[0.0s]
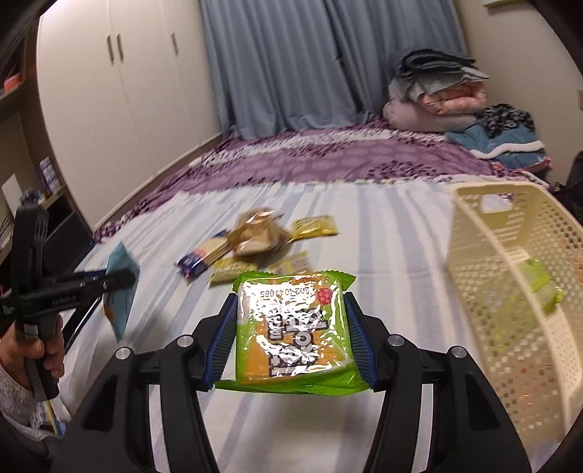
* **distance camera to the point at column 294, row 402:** 16.3 centimetres
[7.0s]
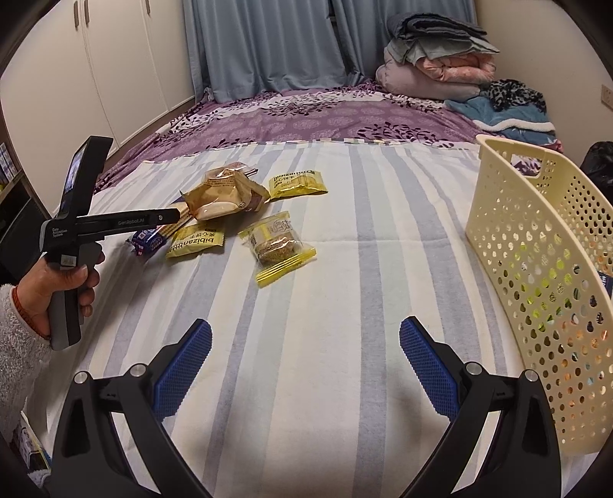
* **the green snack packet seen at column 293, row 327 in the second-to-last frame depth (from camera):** 10.0 centimetres
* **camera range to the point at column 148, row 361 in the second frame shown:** 16.0 centimetres
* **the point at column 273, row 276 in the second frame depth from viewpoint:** 20.4 centimetres
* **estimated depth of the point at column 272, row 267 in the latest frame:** 20.9 centimetres
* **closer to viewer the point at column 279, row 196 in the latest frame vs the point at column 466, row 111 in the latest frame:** The point at column 279, row 196 in the latest frame
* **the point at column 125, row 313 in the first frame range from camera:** 18.9 centimetres
